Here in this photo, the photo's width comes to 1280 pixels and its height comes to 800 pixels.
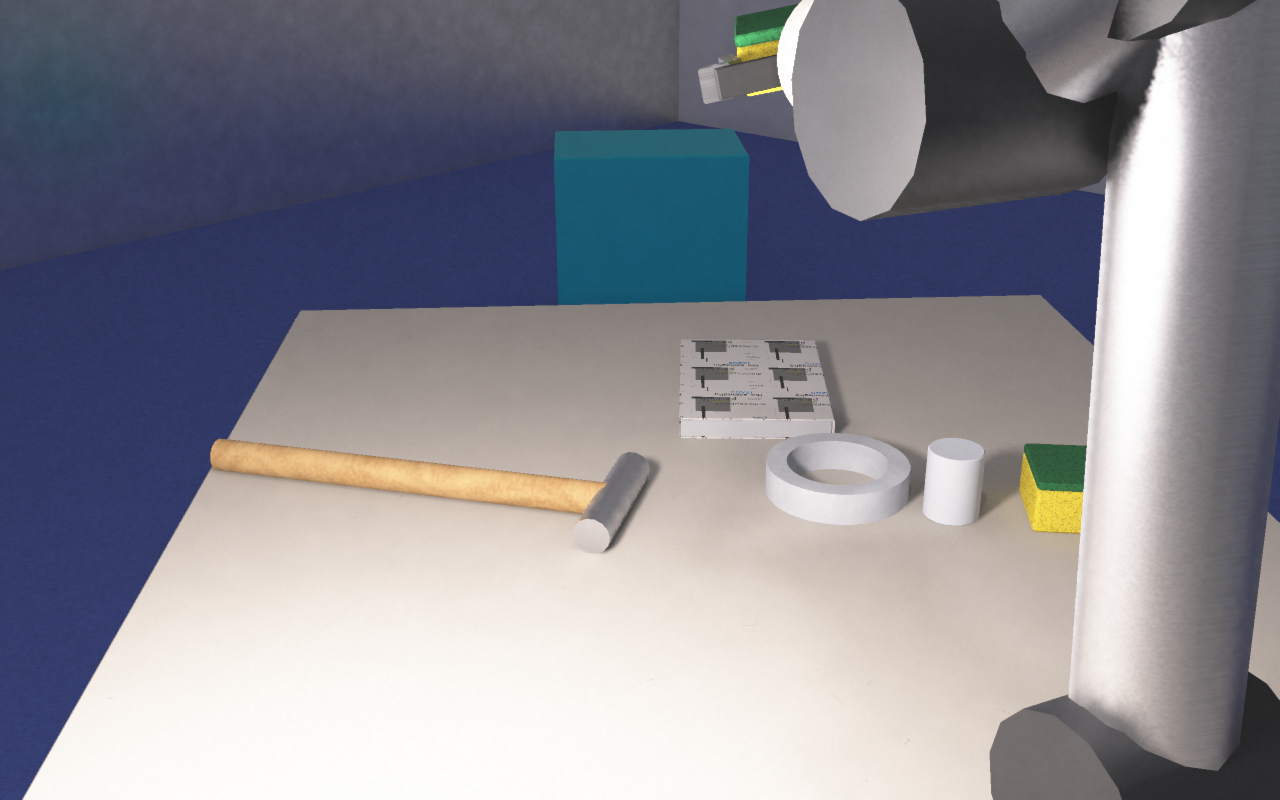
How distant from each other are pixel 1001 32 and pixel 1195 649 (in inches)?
9.16

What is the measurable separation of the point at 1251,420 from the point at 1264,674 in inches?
15.04

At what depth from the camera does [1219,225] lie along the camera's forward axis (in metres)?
0.432

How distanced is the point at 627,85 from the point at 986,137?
482.3 centimetres

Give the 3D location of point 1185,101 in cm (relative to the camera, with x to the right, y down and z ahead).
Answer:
(17.6, -9.6, 42.5)

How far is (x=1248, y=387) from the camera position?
450mm

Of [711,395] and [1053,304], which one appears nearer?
[711,395]

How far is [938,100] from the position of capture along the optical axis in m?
0.424

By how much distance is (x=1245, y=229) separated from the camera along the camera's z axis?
1.414 feet

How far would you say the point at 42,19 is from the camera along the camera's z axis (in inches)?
135.97

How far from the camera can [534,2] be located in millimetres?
4667

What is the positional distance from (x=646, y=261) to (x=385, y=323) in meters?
1.677

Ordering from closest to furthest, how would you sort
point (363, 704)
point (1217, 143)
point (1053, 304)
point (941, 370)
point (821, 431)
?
point (1217, 143), point (363, 704), point (821, 431), point (941, 370), point (1053, 304)

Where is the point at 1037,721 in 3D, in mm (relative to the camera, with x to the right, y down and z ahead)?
(157, 127, 521)

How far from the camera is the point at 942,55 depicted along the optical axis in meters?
0.422

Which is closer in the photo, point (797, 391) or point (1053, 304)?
point (797, 391)

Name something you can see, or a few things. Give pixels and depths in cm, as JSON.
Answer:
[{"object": "book", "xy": [752, 389], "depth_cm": 112.6}]

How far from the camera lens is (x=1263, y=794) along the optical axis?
0.504m
